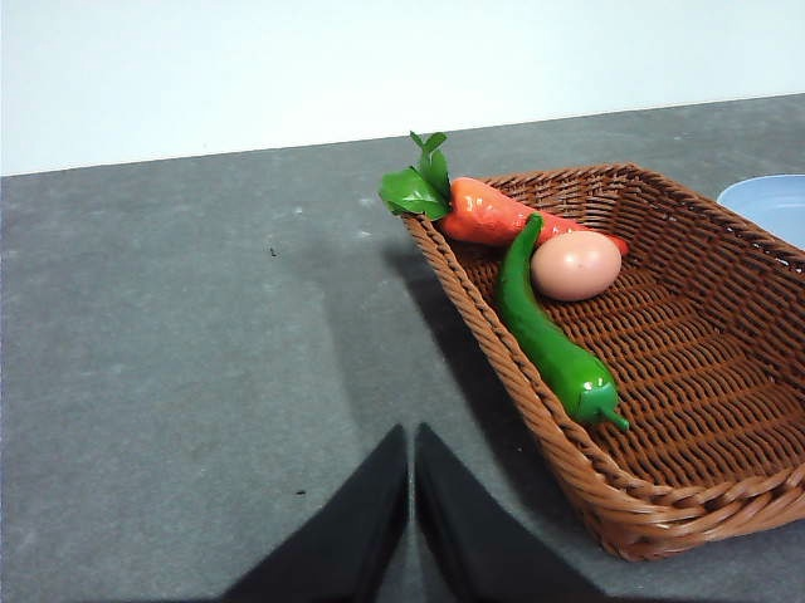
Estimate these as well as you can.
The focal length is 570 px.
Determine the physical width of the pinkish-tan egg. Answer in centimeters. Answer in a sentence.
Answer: Edge to edge, the pinkish-tan egg spans 5.5cm.
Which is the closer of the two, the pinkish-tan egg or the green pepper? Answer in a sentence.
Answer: The pinkish-tan egg and the green pepper differ in depth, and the closer of them is the green pepper.
